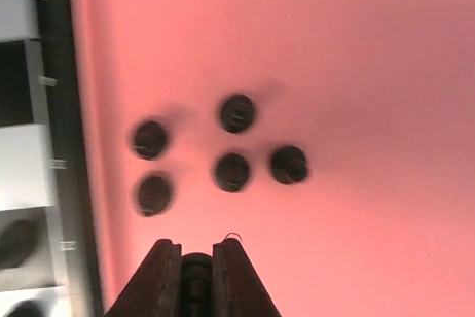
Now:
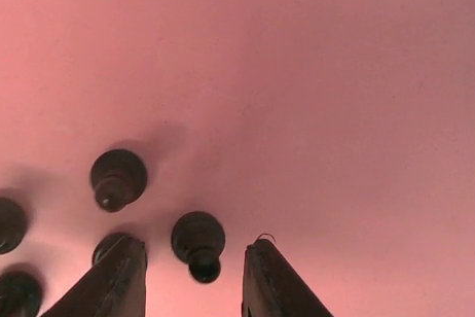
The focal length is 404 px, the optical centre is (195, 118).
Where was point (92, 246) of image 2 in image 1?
[210, 162]
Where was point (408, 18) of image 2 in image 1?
[453, 20]
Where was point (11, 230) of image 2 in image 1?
[162, 140]
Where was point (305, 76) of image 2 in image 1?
[374, 56]
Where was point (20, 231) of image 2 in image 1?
[162, 147]
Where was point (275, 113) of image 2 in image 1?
[350, 80]
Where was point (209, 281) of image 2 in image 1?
[302, 180]
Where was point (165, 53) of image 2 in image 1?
[275, 31]
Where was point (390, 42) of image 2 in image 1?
[438, 36]
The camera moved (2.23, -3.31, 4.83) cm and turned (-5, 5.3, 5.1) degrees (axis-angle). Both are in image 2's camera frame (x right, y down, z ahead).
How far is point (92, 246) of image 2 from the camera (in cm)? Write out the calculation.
Match in image 1: (210, 162)
Lens distortion: small
Without the rotation = (210, 162) rotated by (5, -5.3, -5.1) degrees = (175, 127)
Parallax in y = 127 - 246 = -119 px
Pixels from centre = 127 - 118 = 9 px
Depth = (focal length × move down - pixels from centre × move ahead) / parallax = (404 × (-3.31) - 9 × 4.83) / (-119) = (-1337.24 - 43.47) / (-119) = -1380.71 / (-119) = 11.6 cm
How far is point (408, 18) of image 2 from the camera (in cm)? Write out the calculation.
Match in image 1: (453, 20)
Lens distortion: small
Without the rotation = (453, 20) rotated by (5, -5.3, -5.1) degrees = (398, -33)
Parallax in y = -33 - 18 = -51 px
Pixels from centre = -33 - 118 = -151 px
Depth = (focal length × move down - pixels from centre × move ahead) / parallax = (404 × (-3.31) - (-151) × 4.83) / (-51) = (-1337.24 - (-729.33)) / (-51) = -607.91 / (-51) = 11.9 cm
